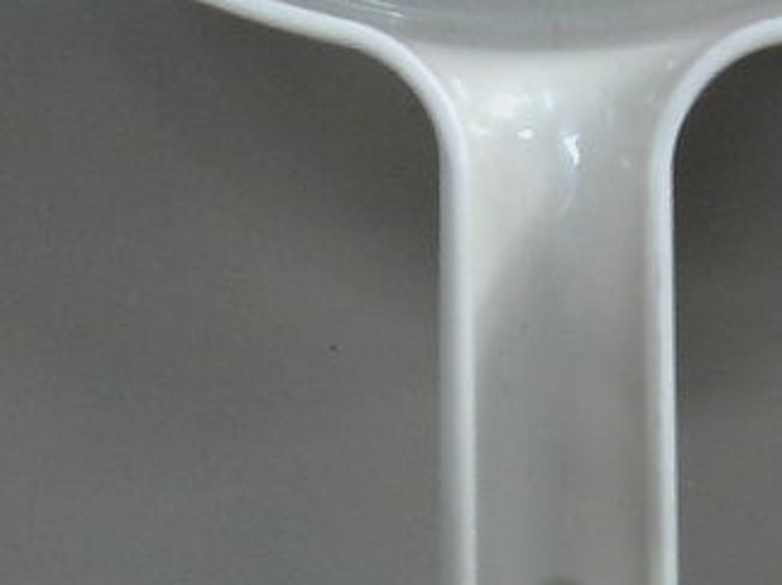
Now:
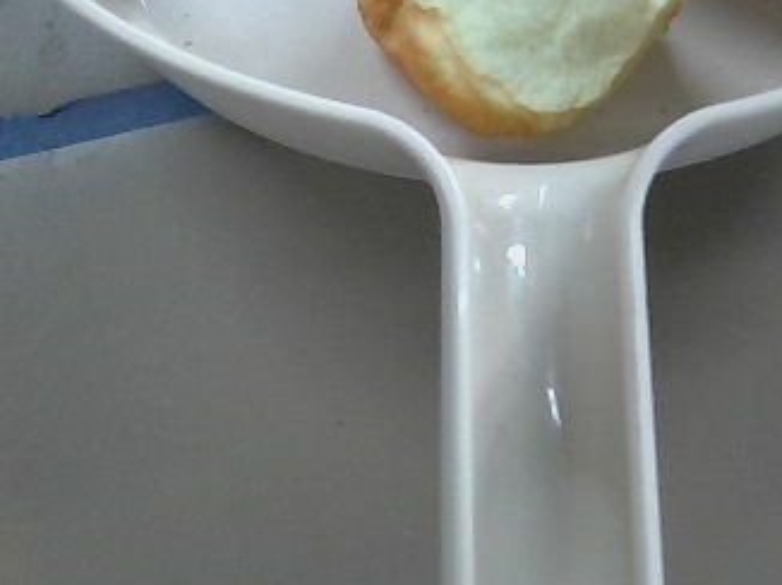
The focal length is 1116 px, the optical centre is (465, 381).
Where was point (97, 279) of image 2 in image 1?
[58, 140]
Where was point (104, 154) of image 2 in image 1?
out of view
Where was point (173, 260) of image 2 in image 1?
[151, 127]
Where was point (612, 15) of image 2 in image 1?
moved
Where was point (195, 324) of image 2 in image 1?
[172, 210]
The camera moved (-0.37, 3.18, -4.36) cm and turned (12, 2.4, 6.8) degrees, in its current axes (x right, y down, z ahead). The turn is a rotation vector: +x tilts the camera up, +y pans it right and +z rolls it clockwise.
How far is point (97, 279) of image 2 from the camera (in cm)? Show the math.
Match in image 1: (58, 140)
Lens distortion: small
Corrected for the turn = (58, 140) rotated by (-12, -2.4, -6.8) degrees = (0, 427)
Disparity in y = 427 - 279 = 148 px
Pixels from centre = 427 - 381 = 46 px
Depth = (focal length · move down - pixels from centre · move ahead) / disparity = (1116 · 3.18 - 46 · (-4.36)) / 148 = (3548.88 - (-200.56)) / 148 = 3749.44 / 148 = 25.3 cm
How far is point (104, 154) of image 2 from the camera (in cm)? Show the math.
Match in image 1: out of view, so can't triangulate
Estimated depth ≈ 25.5 cm
